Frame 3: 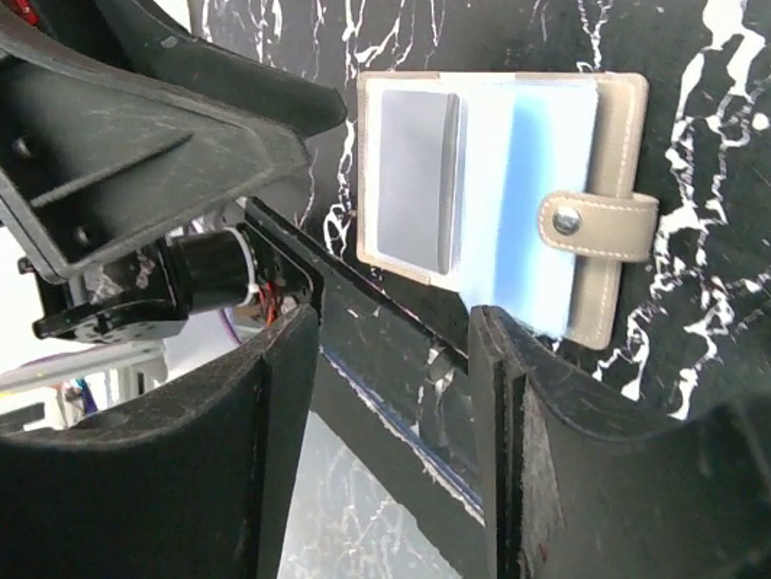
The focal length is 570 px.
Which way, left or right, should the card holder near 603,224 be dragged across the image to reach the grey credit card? Left.
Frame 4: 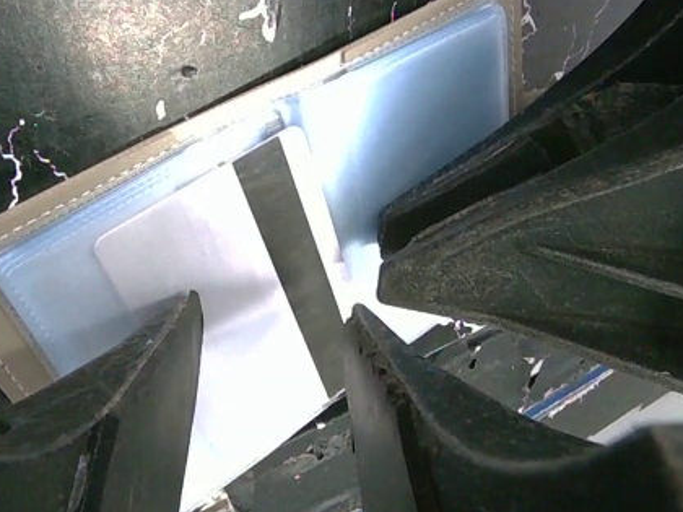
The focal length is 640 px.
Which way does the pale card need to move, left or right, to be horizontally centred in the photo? Right.
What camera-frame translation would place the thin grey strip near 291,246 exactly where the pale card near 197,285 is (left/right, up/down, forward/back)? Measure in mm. Left 22 mm, then down 9 mm, then back 9 mm.
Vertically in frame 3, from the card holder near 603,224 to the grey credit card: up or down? Up.
